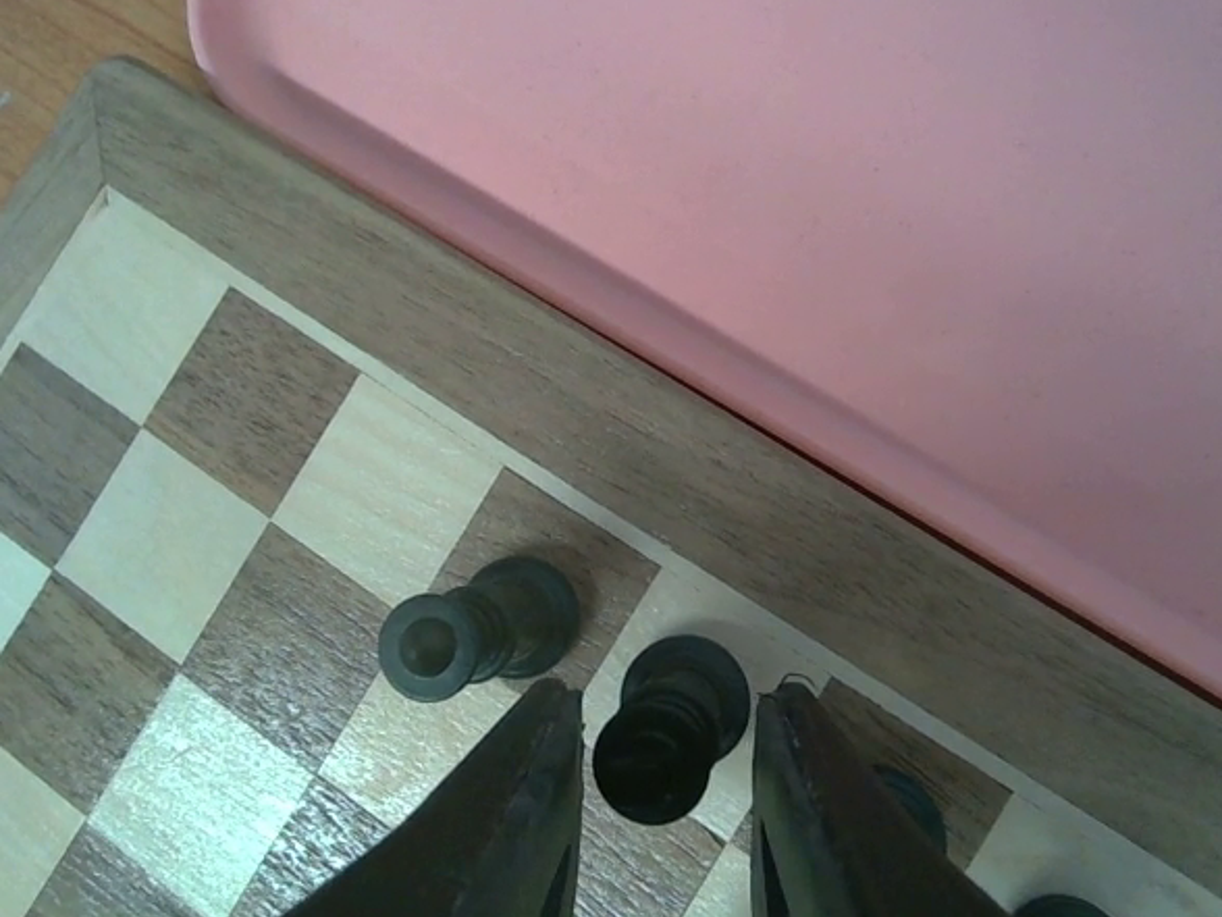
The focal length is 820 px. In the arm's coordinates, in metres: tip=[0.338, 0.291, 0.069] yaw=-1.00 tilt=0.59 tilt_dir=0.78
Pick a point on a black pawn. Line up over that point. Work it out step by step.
Black pawn: pixel (680, 718)
Where the gripper would land: (675, 730)
Offset right in the picture ≈ 0.002 m
Offset up in the picture ≈ 0.003 m
Picture right, in the arm's axes = (cos(yaw), sin(yaw)) = (cos(-1.00), sin(-1.00)) = (0.540, -0.841)
Picture up, in the arm's axes = (-sin(yaw), cos(yaw)) = (0.841, 0.540)
Move = offset right × picture right + offset up × picture up = 0.002 × (0.540, -0.841) + 0.003 × (0.841, 0.540) = (0.004, 0.000) m
New position = tip + move = (0.338, 0.291) + (0.004, 0.000) = (0.342, 0.291) m
Distance to move = √(0.004² + 0.000²) = 0.004 m
Lined up already (within 0.02 m)? 0.004 < 0.02, so yes
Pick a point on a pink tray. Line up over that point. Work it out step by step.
Pink tray: pixel (971, 213)
Where the gripper would land: (675, 730)
Offset right in the picture ≈ 0.047 m
Offset up in the picture ≈ 0.083 m
Picture right, in the arm's axes = (cos(yaw), sin(yaw)) = (cos(-1.00), sin(-1.00)) = (0.540, -0.841)
Picture up, in the arm's axes = (-sin(yaw), cos(yaw)) = (0.841, 0.540)
Move = offset right × picture right + offset up × picture up = 0.047 × (0.540, -0.841) + 0.083 × (0.841, 0.540) = (0.095, 0.005) m
New position = tip + move = (0.338, 0.291) + (0.095, 0.005) = (0.433, 0.296) m
Distance to move = √(0.095² + 0.005²) = 0.095 m
Lined up already (within 0.02 m)? 0.095 ≥ 0.02, so no
